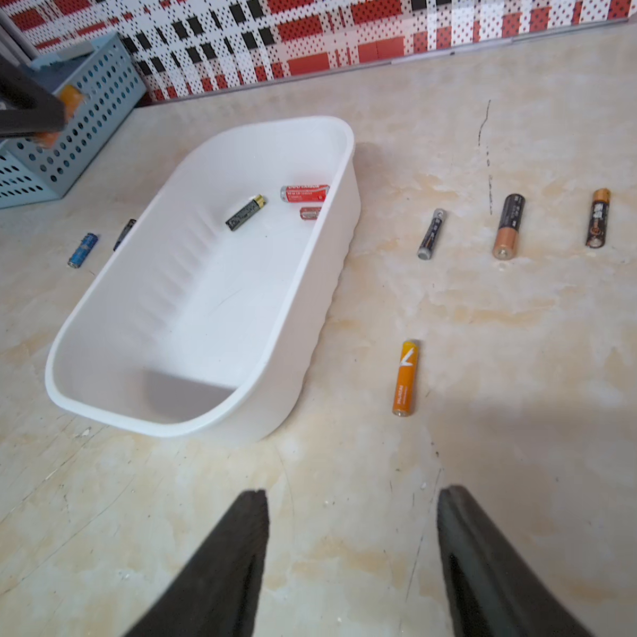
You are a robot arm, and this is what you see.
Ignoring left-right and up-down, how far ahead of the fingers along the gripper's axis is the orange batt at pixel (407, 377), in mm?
115
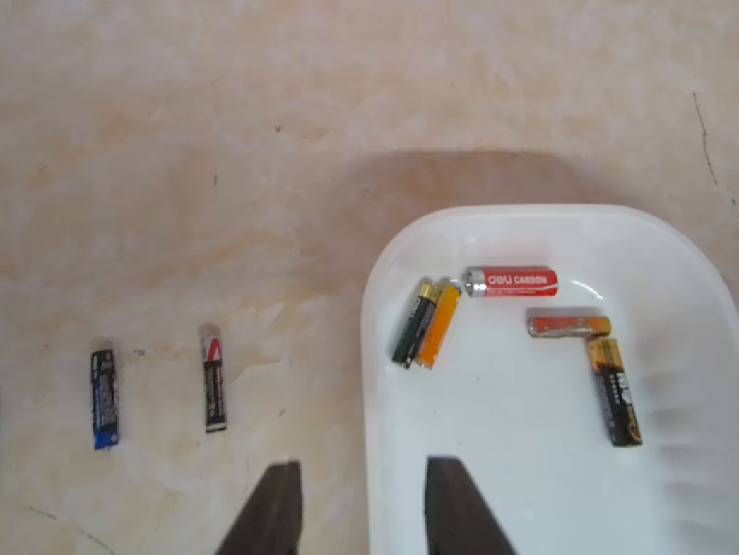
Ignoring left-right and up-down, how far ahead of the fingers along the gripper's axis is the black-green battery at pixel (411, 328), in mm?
135
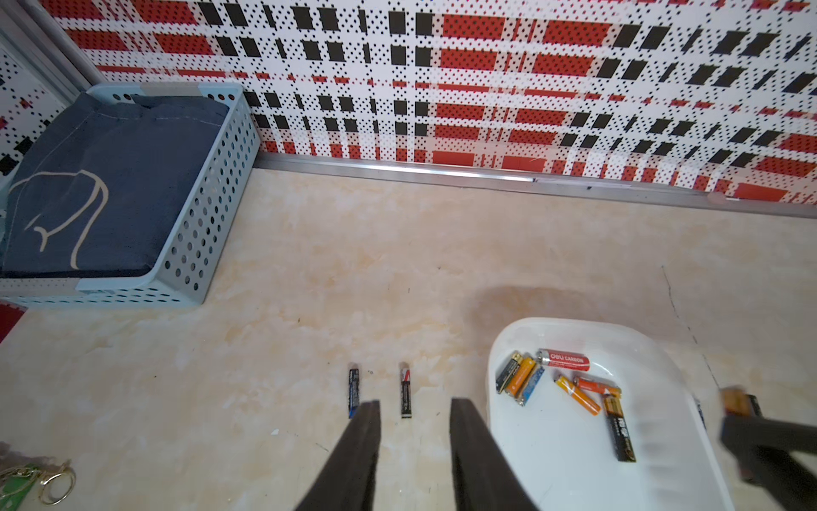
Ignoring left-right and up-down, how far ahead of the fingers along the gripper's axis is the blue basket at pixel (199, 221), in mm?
242
